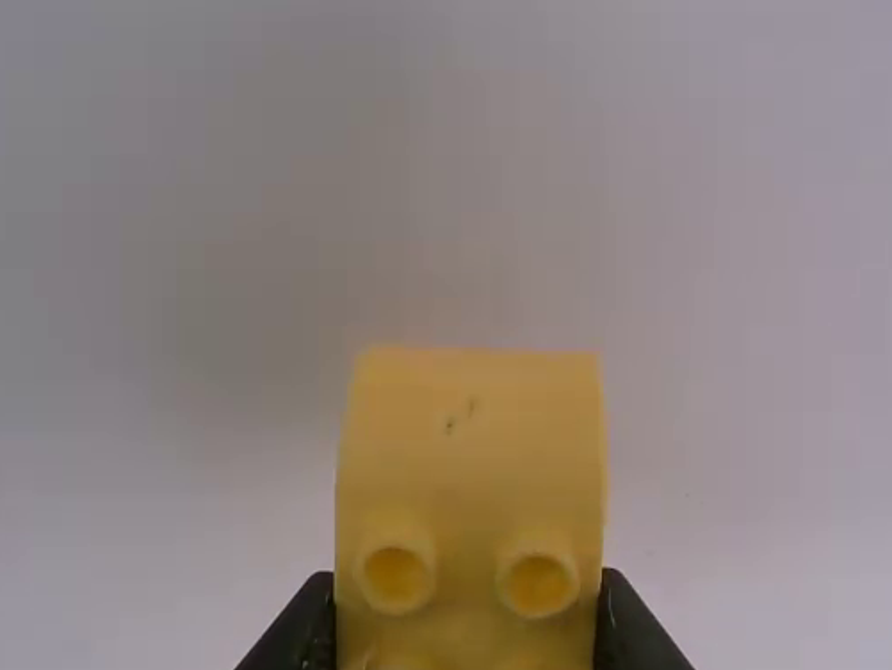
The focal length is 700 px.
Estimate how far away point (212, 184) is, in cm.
11.3
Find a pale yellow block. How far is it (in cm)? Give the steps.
Pixel: (474, 465)
Opposite edges: (337, 547), (600, 554)
Span in the image = sqrt((600 - 337)**2 + (554 - 547)**2) = 263 px
Actual span ~ 3.2 cm
Distance = focal length * actual span / span in the image = 700 * 3.2 / 263 = 8.5 cm
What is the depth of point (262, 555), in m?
0.137
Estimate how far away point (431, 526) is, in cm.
8.4
